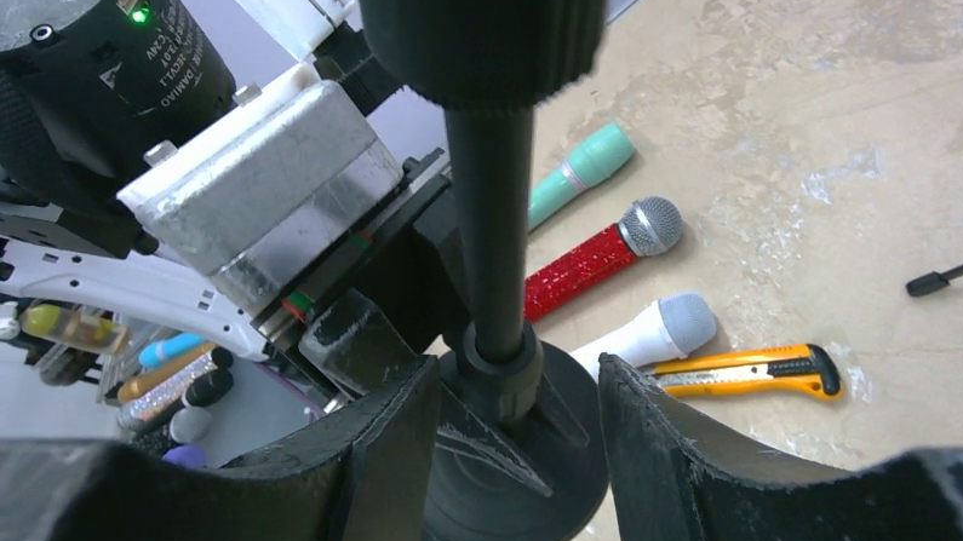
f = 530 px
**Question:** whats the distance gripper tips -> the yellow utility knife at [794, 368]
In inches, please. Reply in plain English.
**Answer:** Around 11.2 in, I'd say.

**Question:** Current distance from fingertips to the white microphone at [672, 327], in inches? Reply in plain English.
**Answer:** About 10.6 in straight-line.

